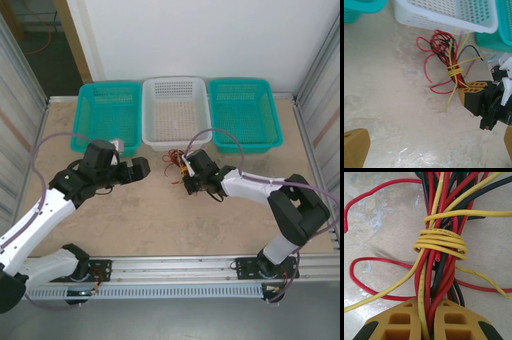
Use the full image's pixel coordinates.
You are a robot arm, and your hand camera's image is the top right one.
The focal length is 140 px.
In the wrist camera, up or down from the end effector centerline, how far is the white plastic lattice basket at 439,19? The white plastic lattice basket at 439,19 is 6.8 centimetres up.
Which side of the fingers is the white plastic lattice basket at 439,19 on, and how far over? Looks like 0.7 centimetres right.
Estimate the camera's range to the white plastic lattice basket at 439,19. It's 24.2 centimetres away.
